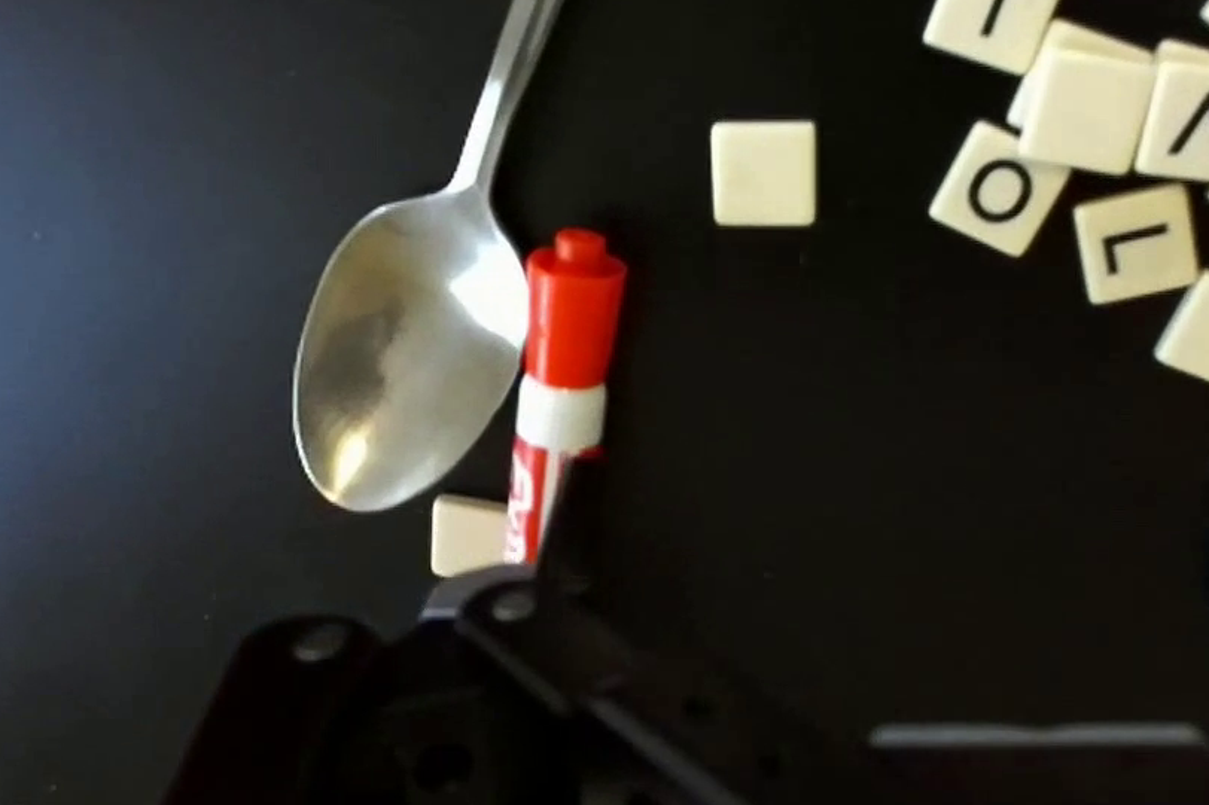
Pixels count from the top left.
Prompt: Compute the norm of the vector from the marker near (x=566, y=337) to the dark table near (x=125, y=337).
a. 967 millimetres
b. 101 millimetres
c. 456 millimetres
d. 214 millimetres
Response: b

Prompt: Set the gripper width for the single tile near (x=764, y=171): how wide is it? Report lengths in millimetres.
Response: 19 millimetres

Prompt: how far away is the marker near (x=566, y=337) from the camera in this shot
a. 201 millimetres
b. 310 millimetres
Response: a

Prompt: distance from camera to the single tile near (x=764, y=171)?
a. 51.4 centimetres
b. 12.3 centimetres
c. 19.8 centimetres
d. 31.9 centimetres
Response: c

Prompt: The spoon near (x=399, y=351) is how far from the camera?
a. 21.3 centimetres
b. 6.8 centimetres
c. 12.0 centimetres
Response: a

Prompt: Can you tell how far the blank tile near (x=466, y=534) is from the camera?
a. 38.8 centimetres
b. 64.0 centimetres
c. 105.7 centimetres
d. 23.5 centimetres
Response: d

